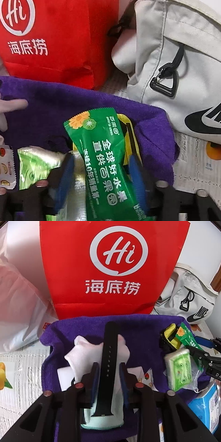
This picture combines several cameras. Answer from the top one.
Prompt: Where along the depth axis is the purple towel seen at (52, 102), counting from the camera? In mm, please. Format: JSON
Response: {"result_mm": 209}

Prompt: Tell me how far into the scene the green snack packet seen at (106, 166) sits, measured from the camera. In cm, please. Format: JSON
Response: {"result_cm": 10.9}

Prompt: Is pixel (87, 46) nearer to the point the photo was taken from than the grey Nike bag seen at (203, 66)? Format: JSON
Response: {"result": false}

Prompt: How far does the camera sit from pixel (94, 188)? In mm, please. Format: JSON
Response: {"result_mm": 98}

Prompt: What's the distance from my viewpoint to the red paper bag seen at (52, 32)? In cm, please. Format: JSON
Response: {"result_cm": 15.2}

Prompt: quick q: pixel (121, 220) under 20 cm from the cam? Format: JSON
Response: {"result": true}

